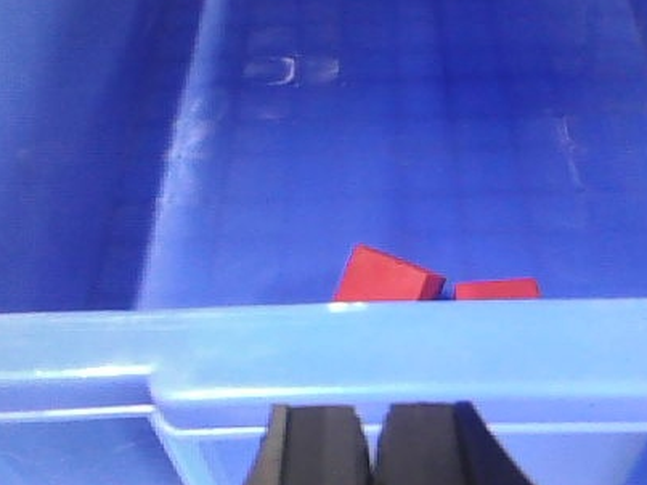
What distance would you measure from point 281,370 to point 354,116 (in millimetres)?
318

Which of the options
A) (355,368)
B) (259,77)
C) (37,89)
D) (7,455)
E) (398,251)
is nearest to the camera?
(355,368)

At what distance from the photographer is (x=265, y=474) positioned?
0.097m

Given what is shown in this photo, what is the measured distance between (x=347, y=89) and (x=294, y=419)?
0.395 metres

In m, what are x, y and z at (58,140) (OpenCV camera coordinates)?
(-0.120, -0.046, 0.368)

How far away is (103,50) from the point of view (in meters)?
0.434

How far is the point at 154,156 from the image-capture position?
1.487 ft

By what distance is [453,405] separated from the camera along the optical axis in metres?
0.108

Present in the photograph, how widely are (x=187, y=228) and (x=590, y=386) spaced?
0.289 m

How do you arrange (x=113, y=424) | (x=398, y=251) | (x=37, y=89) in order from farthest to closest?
1. (x=398, y=251)
2. (x=37, y=89)
3. (x=113, y=424)

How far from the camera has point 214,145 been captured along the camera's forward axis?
0.457 meters

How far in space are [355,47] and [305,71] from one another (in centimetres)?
3.9

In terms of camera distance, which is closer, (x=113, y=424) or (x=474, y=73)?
(x=113, y=424)

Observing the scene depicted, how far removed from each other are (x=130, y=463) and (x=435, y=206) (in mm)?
238

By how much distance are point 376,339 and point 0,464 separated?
122 mm

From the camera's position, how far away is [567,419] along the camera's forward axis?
166mm

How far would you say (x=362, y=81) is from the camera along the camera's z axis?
19.19 inches

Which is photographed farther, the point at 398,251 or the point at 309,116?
the point at 309,116

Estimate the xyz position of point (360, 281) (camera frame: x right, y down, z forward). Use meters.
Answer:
(0.016, 0.017, 0.343)

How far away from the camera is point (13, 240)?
32.0cm

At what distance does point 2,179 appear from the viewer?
12.41 inches

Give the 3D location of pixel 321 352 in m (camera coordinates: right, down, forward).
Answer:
(0.000, 0.023, 0.167)

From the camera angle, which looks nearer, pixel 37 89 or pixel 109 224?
pixel 37 89
